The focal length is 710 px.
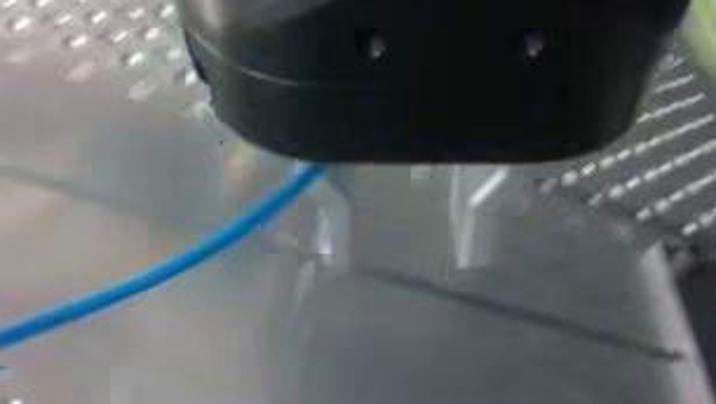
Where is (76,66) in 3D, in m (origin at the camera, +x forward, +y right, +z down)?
(0.240, -0.094, -0.045)

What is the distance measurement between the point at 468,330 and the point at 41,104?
5.76 inches

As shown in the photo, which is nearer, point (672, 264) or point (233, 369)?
point (233, 369)

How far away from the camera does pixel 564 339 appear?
212mm

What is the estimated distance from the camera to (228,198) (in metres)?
0.214

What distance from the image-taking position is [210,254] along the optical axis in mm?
194

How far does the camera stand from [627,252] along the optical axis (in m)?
0.256

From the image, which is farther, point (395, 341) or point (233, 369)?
point (395, 341)

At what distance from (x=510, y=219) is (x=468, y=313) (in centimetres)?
5.3

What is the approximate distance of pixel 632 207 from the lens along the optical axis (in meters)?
0.279

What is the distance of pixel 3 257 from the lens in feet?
0.571

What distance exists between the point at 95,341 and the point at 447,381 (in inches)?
3.48

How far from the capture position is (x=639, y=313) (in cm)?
23.2

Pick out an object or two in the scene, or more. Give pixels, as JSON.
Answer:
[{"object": "blue cable", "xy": [85, 304]}]

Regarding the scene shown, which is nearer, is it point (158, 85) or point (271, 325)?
point (271, 325)

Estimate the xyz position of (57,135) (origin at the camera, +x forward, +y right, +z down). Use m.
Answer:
(0.212, -0.089, -0.020)

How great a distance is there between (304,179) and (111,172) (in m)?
0.058

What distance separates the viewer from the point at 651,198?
28.9 centimetres
